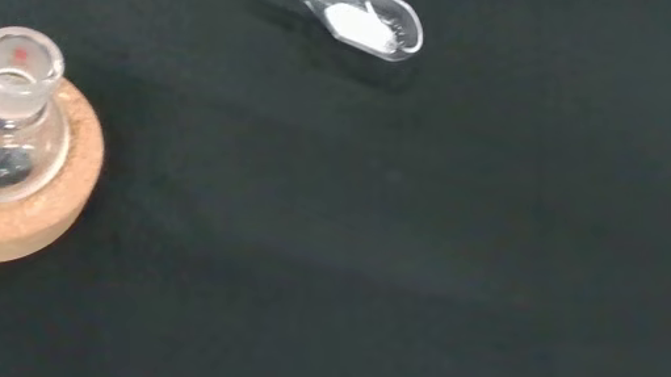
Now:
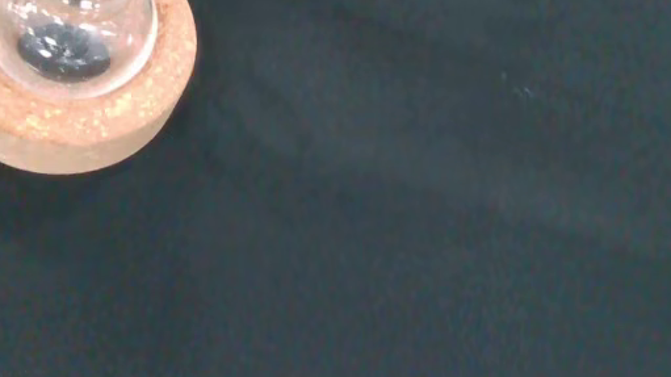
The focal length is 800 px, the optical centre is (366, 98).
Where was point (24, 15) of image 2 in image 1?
out of view
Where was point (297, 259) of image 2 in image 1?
[190, 326]
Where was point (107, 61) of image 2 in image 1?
[26, 170]
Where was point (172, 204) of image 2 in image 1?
[83, 284]
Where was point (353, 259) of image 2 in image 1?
[240, 324]
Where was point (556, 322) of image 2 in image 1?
[415, 371]
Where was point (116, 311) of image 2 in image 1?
[34, 376]
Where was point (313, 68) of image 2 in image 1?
[208, 163]
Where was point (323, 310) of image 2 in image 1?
[212, 369]
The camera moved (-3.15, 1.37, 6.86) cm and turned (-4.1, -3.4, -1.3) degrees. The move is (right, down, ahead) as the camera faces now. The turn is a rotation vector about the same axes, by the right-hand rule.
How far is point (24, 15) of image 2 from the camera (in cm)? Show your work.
Same point in image 1: out of view, so can't triangulate
Estimated depth ≈ 23.1 cm
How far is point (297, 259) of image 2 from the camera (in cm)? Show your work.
Same point in image 1: (190, 326)
Lens distortion: small
With the camera's turn undone = (190, 326) rotated by (4.1, 3.4, 1.3) degrees = (237, 260)
Disparity in x = 237 - 297 = -60 px
Pixels from centre = 237 - 366 = -129 px
Depth = (focal length * move right - pixels from centre * move ahead) / disparity = (800 * (-3.15) - (-129) * 6.86) / (-60) = (-2520 - (-884.94)) / (-60) = -1635.06 / (-60) = 27.3 cm
